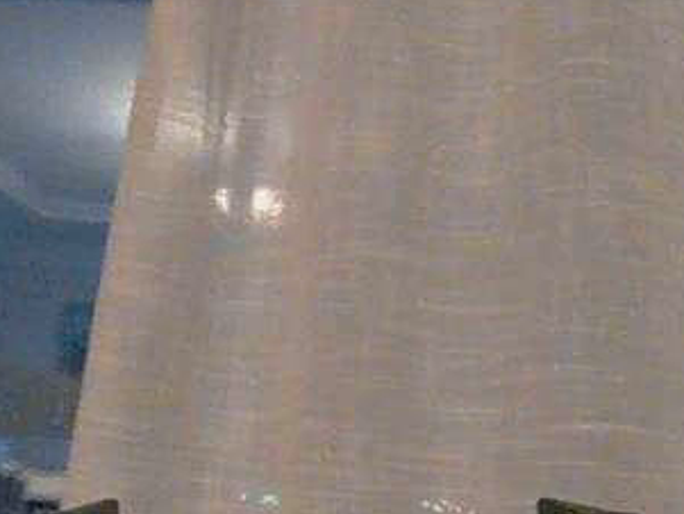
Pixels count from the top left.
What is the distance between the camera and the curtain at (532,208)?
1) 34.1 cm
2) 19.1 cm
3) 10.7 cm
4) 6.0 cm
1

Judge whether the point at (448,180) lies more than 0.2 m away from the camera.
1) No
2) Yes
2

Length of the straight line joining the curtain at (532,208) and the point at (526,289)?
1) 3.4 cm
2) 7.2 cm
1

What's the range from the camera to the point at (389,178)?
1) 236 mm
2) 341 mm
2

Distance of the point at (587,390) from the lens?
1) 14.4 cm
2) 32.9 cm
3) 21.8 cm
2

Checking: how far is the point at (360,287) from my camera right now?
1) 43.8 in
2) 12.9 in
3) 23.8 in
2

